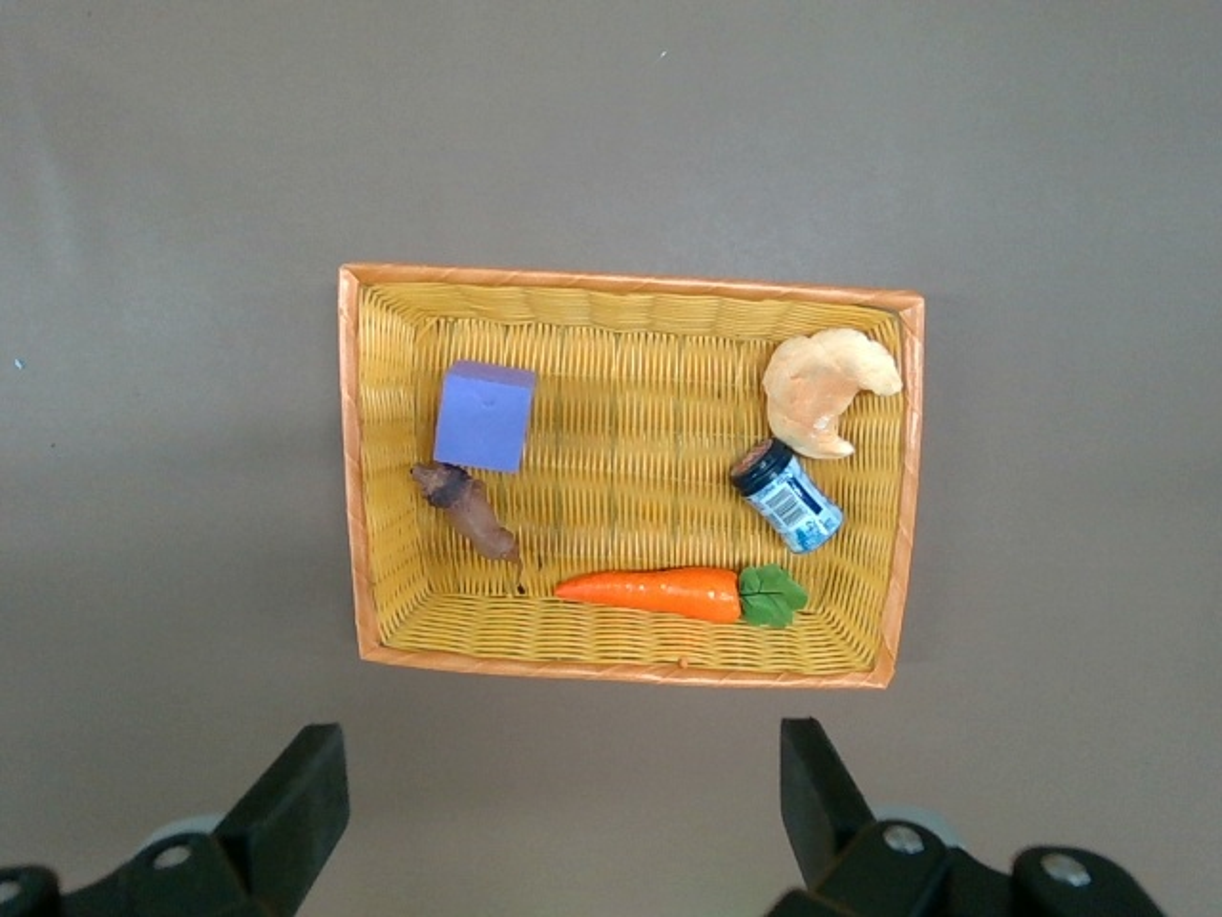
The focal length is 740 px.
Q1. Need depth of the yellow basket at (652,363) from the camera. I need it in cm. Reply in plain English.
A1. The yellow basket at (652,363) lies at roughly 55.7 cm from the camera.

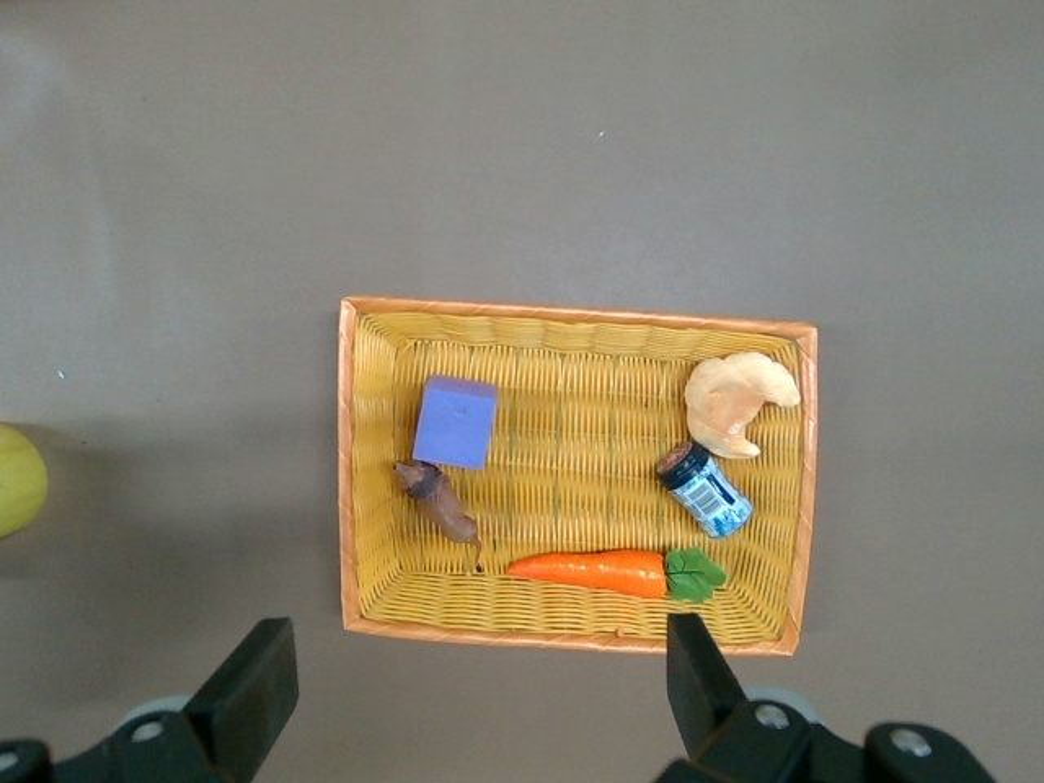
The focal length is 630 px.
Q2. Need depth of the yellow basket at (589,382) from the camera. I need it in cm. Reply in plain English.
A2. The yellow basket at (589,382) lies at roughly 57.8 cm from the camera.

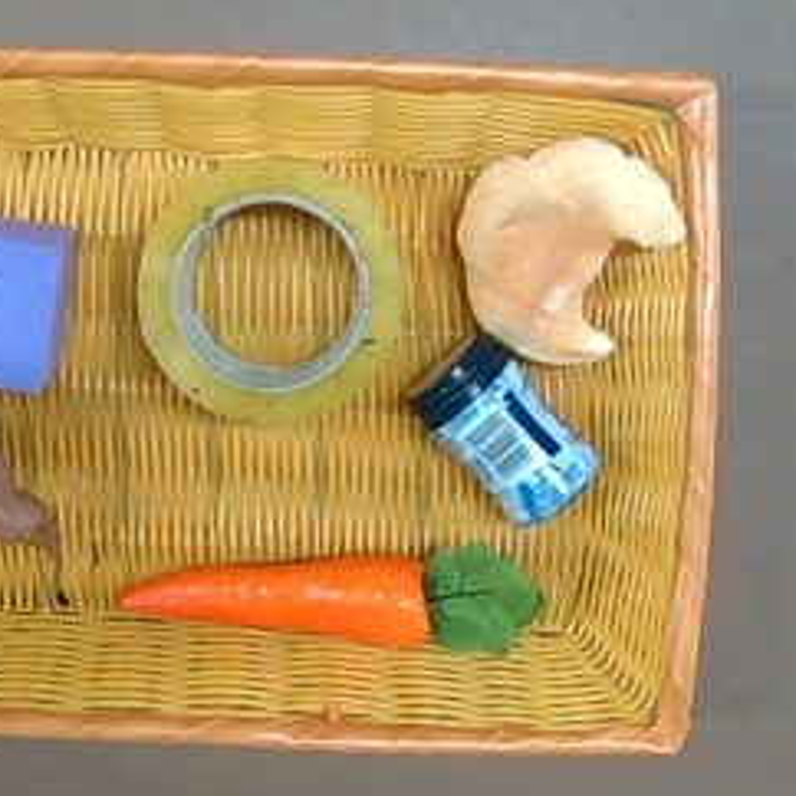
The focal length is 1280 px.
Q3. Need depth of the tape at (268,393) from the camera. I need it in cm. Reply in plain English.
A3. The tape at (268,393) lies at roughly 53.9 cm from the camera.

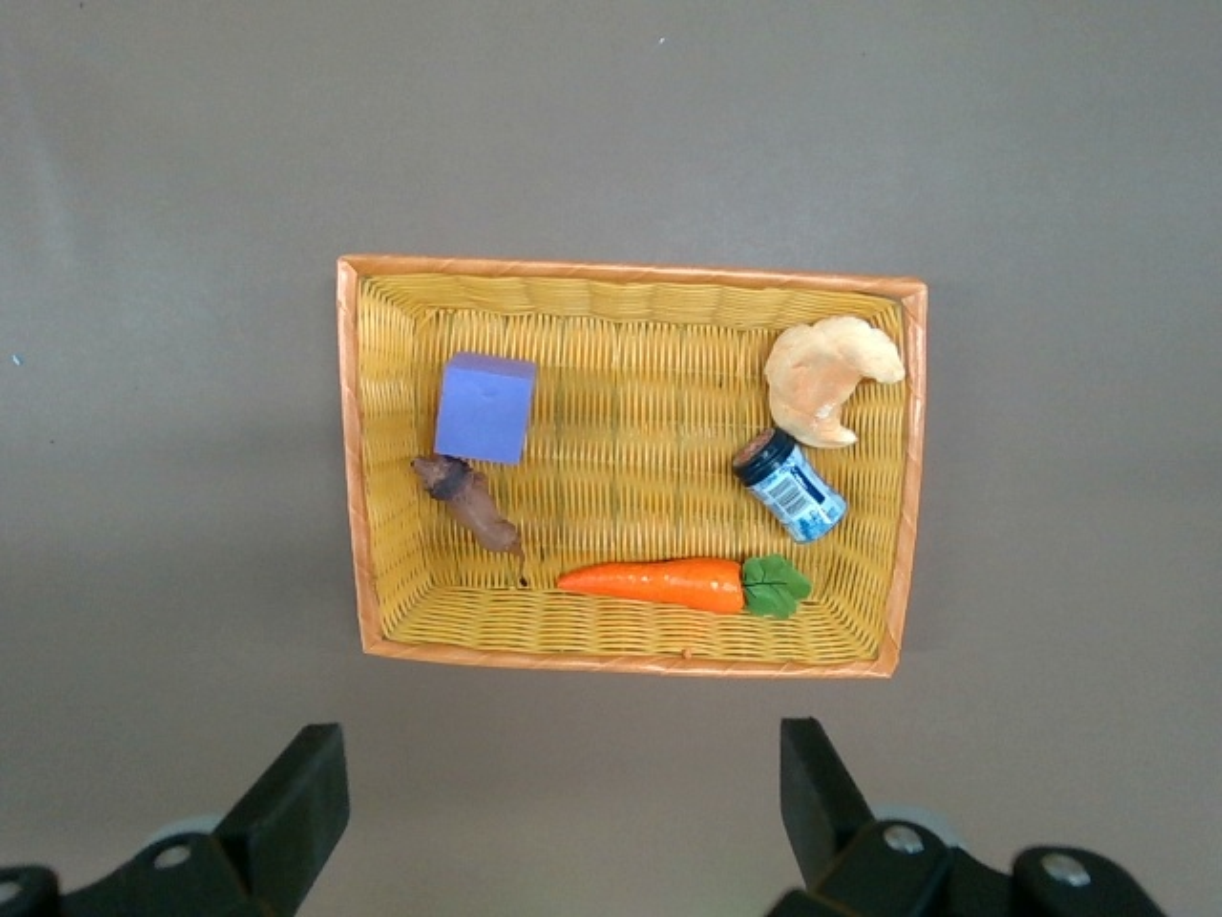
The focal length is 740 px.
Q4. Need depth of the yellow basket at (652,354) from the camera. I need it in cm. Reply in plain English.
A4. The yellow basket at (652,354) lies at roughly 55.4 cm from the camera.

